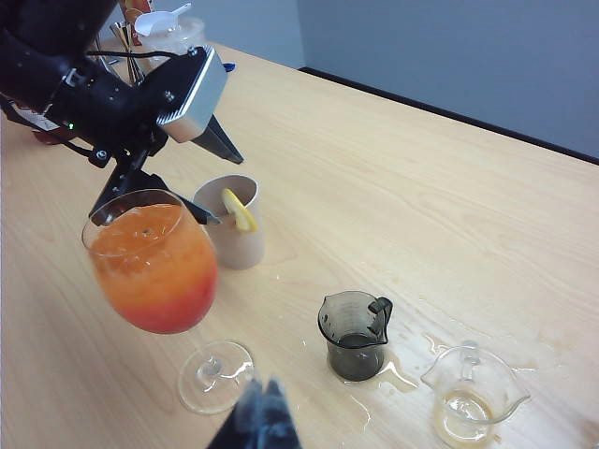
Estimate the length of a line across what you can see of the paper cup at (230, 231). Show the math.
Actual size ≈ 11.1 cm
Opposite edges: (224, 175), (234, 269)
Apparent size = √((234 − 224)² + (269 − 175)²) = 95 px
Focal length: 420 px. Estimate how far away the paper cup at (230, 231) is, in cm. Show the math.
Distance from the camera = focal length × actual size / apparent size = 420 × 11.1 / 95 = 49.1 cm
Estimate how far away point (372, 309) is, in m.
0.38
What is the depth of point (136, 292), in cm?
27.0
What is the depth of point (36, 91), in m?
0.29
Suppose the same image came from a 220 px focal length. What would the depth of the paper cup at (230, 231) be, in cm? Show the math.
Distance from the camera = focal length × actual size / apparent size = 220 × 11.1 / 95 = 25.7 cm
